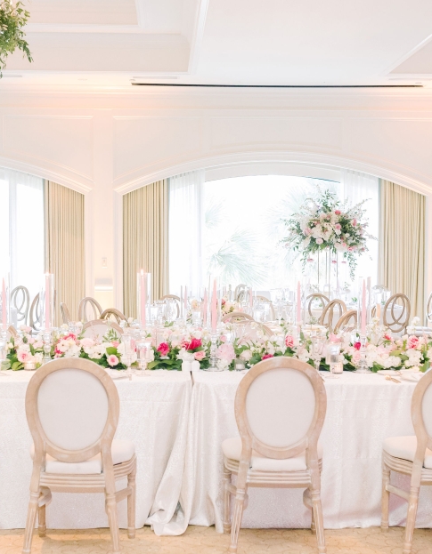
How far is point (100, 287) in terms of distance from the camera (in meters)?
10.3

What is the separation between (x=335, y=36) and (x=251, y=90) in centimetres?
285

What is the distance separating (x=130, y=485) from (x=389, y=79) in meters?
6.96

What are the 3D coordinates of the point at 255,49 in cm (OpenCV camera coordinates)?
(42, -245, 792)

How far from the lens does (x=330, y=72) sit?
29.7ft

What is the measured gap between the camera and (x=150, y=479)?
4329 millimetres

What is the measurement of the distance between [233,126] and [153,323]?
5347 mm

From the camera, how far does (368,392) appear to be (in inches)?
172

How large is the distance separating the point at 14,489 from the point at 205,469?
43.9 inches

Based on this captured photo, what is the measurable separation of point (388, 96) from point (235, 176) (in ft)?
8.86

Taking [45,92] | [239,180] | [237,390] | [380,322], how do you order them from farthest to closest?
1. [239,180]
2. [45,92]
3. [380,322]
4. [237,390]

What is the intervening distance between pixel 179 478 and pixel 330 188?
8.45 metres

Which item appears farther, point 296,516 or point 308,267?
point 308,267

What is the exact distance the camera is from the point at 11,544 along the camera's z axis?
4027 millimetres

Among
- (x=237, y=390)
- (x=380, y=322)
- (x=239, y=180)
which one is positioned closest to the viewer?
(x=237, y=390)

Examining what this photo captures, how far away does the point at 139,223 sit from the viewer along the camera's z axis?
34.9 feet

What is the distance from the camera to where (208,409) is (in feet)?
14.2

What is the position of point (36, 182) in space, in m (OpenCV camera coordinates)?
(-2.61, -1.38, 10.78)

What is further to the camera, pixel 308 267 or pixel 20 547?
pixel 308 267

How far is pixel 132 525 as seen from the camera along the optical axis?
412 cm

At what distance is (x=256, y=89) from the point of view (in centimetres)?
1012

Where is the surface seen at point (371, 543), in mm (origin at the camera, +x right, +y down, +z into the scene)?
(861, 1475, 4076)

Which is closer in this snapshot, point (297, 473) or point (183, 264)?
point (297, 473)
